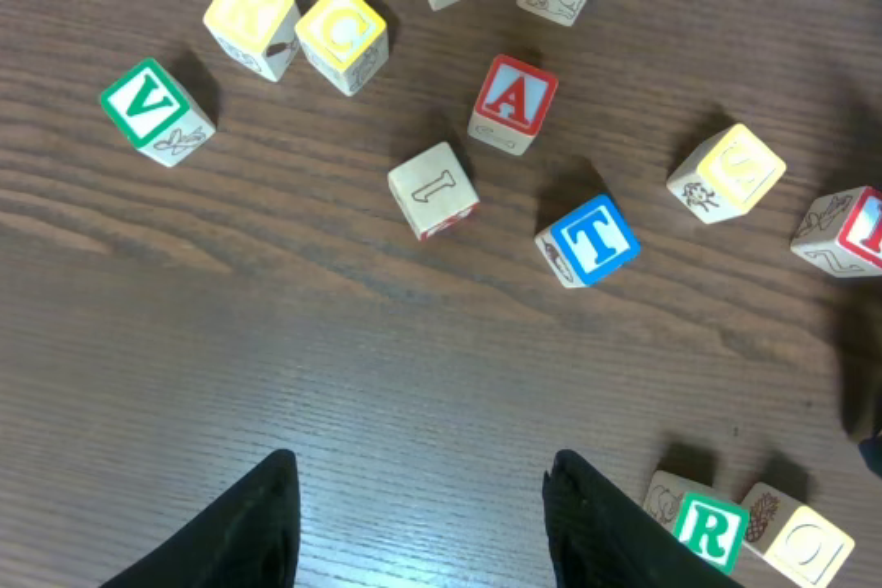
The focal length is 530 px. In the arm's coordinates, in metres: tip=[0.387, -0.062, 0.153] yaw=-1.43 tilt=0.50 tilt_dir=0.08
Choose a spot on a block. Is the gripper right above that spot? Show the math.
Block: pixel (155, 113)
Where the gripper would land: (405, 379)
Error right in the image ≈ -0.109 m
Error up in the image ≈ 0.116 m
Image right, in the arm's axes = (cos(yaw), sin(yaw)) = (cos(-1.43), sin(-1.43)) = (0.140, -0.990)
Image up, in the arm's axes = (-sin(yaw), cos(yaw)) = (0.990, 0.140)
Move = error right × image right + error up × image up = -0.109 × (0.140, -0.990) + 0.116 × (0.990, 0.140) = (0.100, 0.124) m
Goal = tip + move = (0.387, -0.062) + (0.100, 0.124) = (0.487, 0.062) m
Length of the move = √(0.100² + 0.124²) = 0.159 m
Lined up (within 0.02 m)? 0.159 ≥ 0.02, so no
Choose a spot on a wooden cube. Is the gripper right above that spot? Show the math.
Wooden cube: pixel (732, 169)
Where the gripper would land: (405, 379)
Error right in the image ≈ 0.140 m
Error up in the image ≈ 0.095 m
Image right, in the arm's axes = (cos(yaw), sin(yaw)) = (cos(-1.43), sin(-1.43)) = (0.140, -0.990)
Image up, in the arm's axes = (-sin(yaw), cos(yaw)) = (0.990, 0.140)
Move = error right × image right + error up × image up = 0.140 × (0.140, -0.990) + 0.095 × (0.990, 0.140) = (0.114, -0.125) m
Goal = tip + move = (0.387, -0.062) + (0.114, -0.125) = (0.501, -0.187) m
Length of the move = √(0.114² + (-0.125)²) = 0.169 m
Lined up (within 0.02 m)? 0.169 ≥ 0.02, so no
